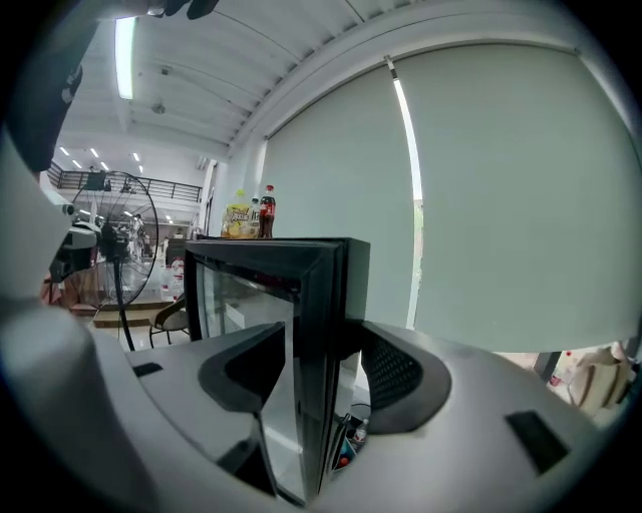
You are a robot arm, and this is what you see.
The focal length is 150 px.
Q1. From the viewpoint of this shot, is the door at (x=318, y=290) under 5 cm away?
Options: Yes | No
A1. No

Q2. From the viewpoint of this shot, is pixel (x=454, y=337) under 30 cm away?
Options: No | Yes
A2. No

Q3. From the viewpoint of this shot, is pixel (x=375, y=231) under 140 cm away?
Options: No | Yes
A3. Yes

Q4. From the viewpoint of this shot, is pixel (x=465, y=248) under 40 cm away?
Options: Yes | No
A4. No

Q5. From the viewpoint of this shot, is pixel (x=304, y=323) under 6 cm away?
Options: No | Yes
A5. No

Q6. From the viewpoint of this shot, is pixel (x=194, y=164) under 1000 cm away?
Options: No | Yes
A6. Yes

